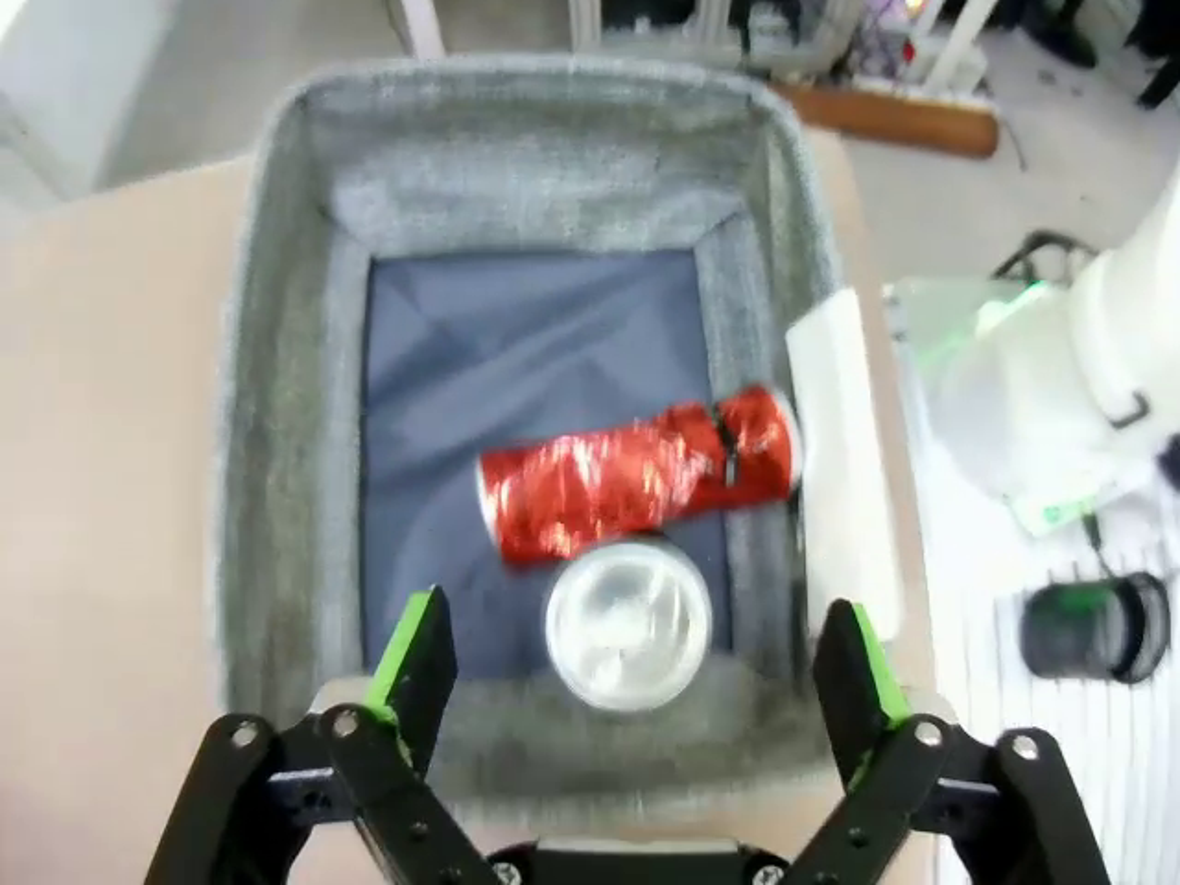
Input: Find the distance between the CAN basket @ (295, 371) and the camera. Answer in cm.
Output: around 27.0 cm
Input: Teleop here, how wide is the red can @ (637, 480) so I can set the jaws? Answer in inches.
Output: around 1.7 in
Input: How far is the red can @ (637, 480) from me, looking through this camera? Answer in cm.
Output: around 25.3 cm
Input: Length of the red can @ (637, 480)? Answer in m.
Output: around 0.125 m
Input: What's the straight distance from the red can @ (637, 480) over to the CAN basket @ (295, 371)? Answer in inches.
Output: around 6.0 in
